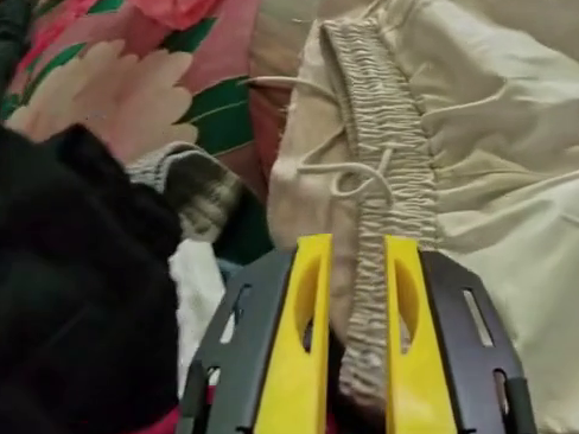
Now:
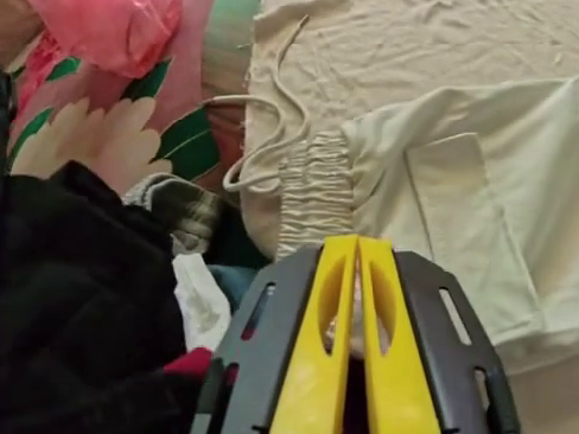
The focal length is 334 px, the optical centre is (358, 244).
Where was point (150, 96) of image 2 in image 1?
[188, 52]
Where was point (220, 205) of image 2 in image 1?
[241, 191]
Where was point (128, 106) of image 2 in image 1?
[164, 57]
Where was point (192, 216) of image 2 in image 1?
[209, 196]
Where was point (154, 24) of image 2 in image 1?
out of view
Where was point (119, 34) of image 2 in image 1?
out of view
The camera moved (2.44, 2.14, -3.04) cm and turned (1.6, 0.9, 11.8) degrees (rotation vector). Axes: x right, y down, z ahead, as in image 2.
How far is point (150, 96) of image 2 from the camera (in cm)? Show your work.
Match in image 1: (188, 52)
Lens distortion: too large to triangulate
Depth by eye ≈ 49.9 cm
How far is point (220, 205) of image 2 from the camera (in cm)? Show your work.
Match in image 1: (241, 191)
Lens distortion: too large to triangulate
Depth by eye ≈ 37.9 cm
